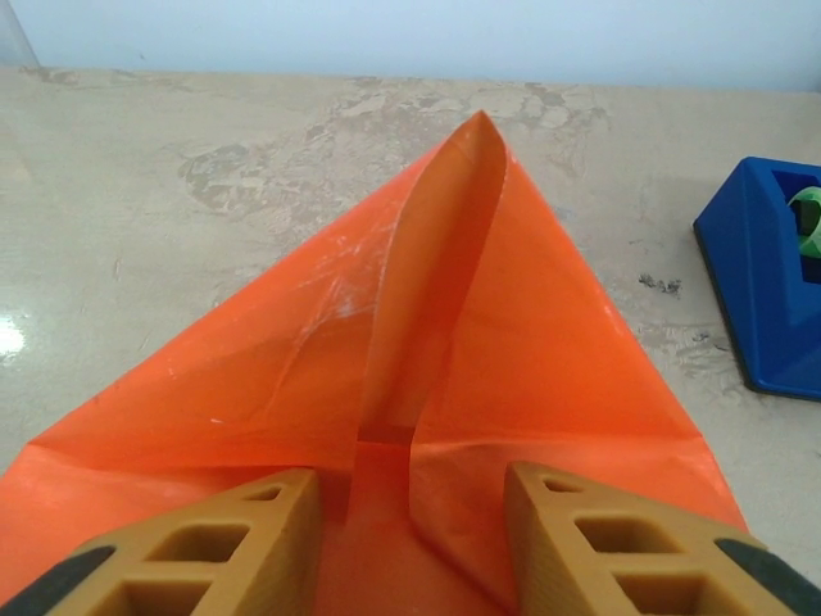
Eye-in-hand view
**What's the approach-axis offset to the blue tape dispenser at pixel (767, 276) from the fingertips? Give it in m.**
0.210

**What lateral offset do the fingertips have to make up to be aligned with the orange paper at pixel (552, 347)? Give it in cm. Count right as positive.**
+2.6

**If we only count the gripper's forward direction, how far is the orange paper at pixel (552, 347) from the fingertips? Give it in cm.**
1.1

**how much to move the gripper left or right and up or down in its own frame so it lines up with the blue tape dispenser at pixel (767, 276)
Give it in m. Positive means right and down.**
[+0.218, +0.045]

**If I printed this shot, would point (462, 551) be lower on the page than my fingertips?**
yes

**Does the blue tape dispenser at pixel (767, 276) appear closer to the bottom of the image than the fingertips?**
no

